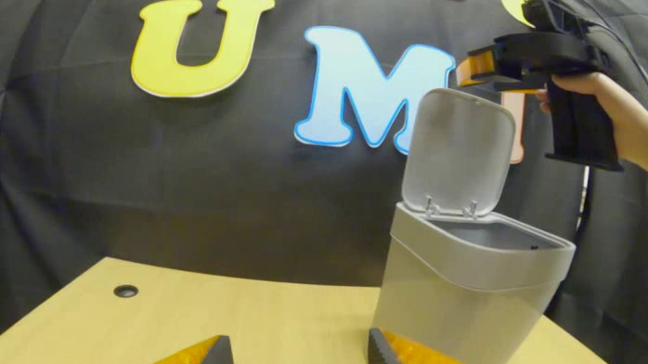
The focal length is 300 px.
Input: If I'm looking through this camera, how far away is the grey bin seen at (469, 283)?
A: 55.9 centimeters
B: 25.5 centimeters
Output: B
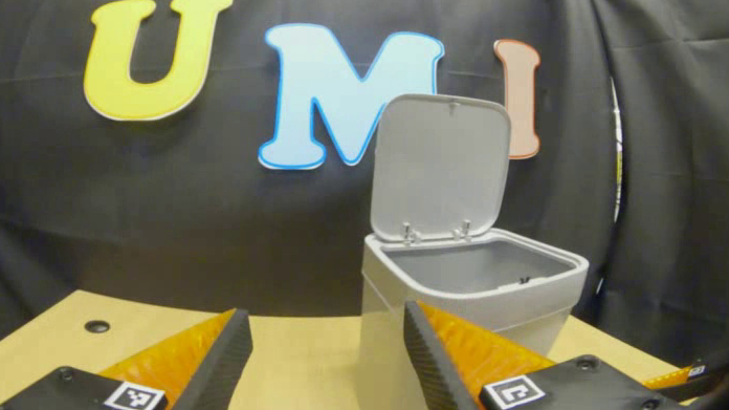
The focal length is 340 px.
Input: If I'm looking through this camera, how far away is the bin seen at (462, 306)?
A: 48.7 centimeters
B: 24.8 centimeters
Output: B
